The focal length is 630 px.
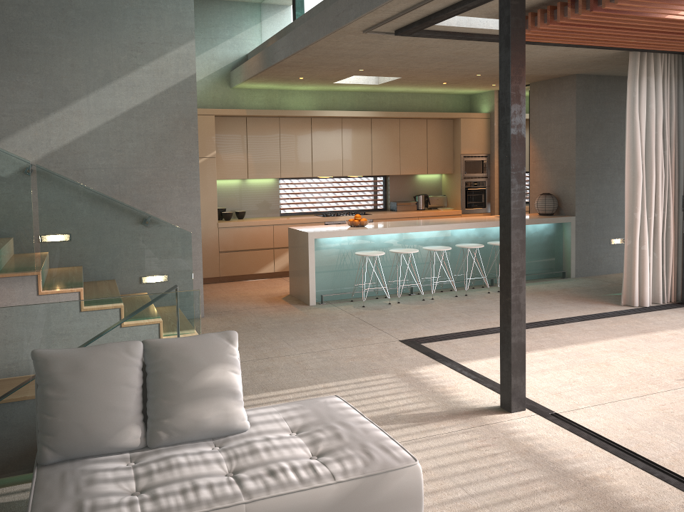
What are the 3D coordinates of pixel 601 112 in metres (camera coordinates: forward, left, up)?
(9.16, -3.81, 2.10)

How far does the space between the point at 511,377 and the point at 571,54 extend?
4.58 meters

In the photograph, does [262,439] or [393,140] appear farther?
[393,140]

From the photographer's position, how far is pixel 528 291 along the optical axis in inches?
330

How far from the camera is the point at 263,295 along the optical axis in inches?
333

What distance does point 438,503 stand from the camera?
3263mm

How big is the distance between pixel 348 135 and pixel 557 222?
348 centimetres

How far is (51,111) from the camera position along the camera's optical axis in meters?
6.38

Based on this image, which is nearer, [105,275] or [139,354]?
[139,354]

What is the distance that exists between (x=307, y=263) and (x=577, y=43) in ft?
12.7

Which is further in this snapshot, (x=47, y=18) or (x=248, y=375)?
(x=47, y=18)

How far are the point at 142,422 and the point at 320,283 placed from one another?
500 cm

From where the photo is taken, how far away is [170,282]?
18.9 feet

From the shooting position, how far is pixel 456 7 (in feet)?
15.8

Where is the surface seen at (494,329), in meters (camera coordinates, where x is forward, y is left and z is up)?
(6.52, -1.55, -0.74)

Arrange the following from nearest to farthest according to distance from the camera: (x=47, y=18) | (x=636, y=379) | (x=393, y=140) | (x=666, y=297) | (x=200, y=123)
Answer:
(x=636, y=379) → (x=47, y=18) → (x=666, y=297) → (x=200, y=123) → (x=393, y=140)

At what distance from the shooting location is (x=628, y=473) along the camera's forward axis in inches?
139

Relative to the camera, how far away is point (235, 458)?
2888 mm

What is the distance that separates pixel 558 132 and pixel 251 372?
632cm

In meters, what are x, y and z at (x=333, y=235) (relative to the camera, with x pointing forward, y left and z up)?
(7.77, 0.11, 0.26)

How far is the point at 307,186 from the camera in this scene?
1051 cm

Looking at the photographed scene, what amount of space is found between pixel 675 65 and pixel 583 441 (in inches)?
210

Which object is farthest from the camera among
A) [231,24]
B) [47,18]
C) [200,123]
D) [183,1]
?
[231,24]
